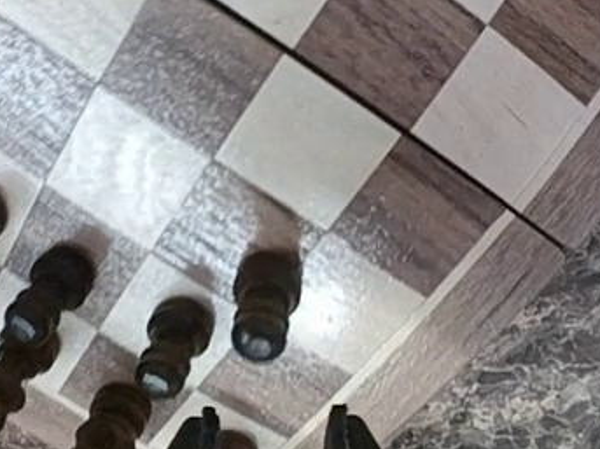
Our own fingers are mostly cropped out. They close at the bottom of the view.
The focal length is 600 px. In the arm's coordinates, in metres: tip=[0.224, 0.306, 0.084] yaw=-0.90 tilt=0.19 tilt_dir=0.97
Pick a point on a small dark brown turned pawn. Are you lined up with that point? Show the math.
Small dark brown turned pawn: pixel (270, 276)
Spot straight below the gripper: (279, 362)
Offset right in the picture ~ -0.003 m
Offset up in the picture ~ 0.010 m
Picture right, in the arm's axes = (cos(yaw), sin(yaw)) = (cos(-0.90), sin(-0.90)) = (0.622, -0.783)
Picture up, in the arm's axes = (-sin(yaw), cos(yaw)) = (0.783, 0.622)
Move = offset right * picture right + offset up * picture up = -0.003 * (0.622, -0.783) + 0.010 * (0.783, 0.622) = (0.006, 0.009) m
New position = tip + move = (0.224, 0.306) + (0.006, 0.009) = (0.230, 0.315) m
Length of the move = sqrt(0.006**2 + 0.009**2) = 0.011 m
Lined up (within 0.02 m)? 0.011 < 0.02, so yes
